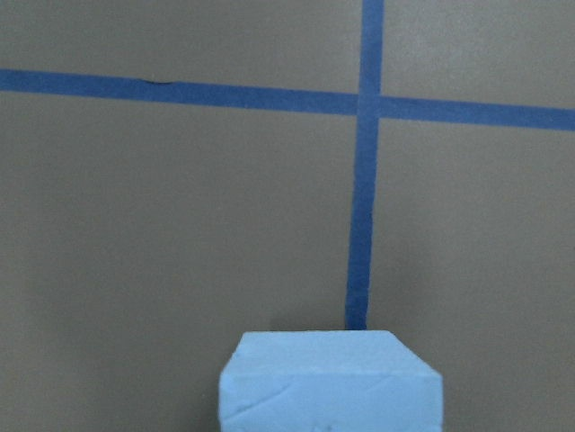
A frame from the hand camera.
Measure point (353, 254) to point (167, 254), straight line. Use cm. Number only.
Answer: 8.2
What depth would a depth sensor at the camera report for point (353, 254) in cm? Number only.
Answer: 18.3
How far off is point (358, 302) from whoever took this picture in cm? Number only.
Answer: 18.2
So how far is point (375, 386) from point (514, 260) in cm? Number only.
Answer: 10.6
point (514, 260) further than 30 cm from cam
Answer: nope
